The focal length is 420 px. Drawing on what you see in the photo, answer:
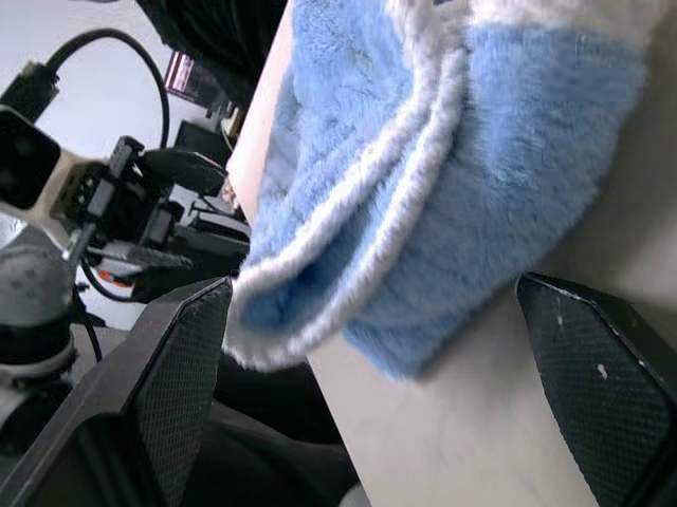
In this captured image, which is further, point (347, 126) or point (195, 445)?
point (347, 126)

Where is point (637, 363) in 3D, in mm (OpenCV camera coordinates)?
(45, 16, 60)

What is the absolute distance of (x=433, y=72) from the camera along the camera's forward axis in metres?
0.080

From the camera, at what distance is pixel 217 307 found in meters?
0.088

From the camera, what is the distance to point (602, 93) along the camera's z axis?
0.228 ft

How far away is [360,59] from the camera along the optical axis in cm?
11.3

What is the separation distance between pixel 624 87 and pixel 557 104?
0.012 metres

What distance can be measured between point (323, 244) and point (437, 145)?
0.033 meters

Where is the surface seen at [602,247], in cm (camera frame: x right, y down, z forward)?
(5.5, -0.1, 8.4)

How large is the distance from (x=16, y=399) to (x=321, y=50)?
32.4 cm

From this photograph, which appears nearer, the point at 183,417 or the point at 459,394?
the point at 183,417

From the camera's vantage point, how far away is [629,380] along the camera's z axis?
0.062 meters

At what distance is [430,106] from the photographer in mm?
80

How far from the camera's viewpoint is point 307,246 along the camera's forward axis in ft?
0.311

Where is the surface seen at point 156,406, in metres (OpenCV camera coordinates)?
(-0.026, 0.023, 0.062)

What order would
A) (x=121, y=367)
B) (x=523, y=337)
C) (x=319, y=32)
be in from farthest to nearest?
1. (x=319, y=32)
2. (x=523, y=337)
3. (x=121, y=367)

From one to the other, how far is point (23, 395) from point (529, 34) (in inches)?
14.70

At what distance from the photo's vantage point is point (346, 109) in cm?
11.7

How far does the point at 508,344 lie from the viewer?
100 mm

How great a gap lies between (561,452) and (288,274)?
0.071m

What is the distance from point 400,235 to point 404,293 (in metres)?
0.017

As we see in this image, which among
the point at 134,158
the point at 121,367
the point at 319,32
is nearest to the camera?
the point at 121,367

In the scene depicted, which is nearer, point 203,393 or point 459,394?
point 203,393
